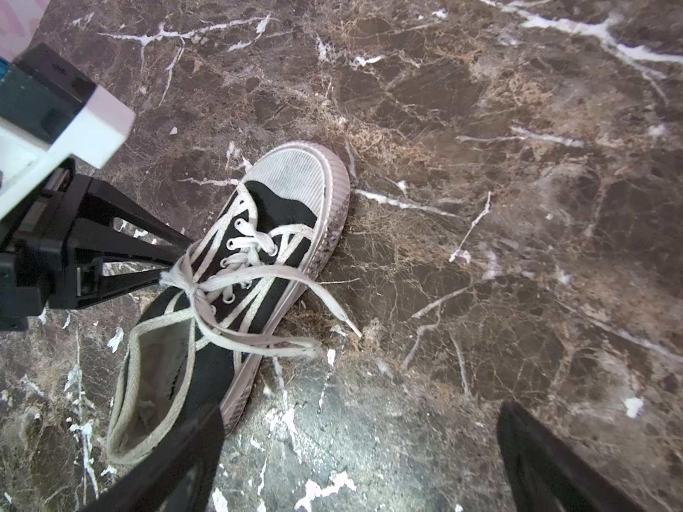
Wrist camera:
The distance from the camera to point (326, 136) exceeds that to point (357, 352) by 0.042 metres.
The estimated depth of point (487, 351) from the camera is 0.186 metres.
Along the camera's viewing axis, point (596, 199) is 0.177 metres out.
